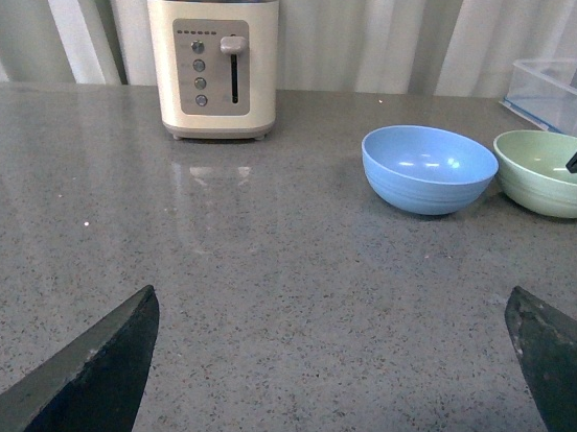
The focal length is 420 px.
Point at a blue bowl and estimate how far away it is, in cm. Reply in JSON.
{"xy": [427, 168], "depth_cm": 47.6}
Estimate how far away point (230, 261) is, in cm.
35.3
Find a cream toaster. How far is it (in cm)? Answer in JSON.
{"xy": [213, 55], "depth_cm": 48.0}
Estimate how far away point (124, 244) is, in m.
0.366
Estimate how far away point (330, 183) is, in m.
0.475
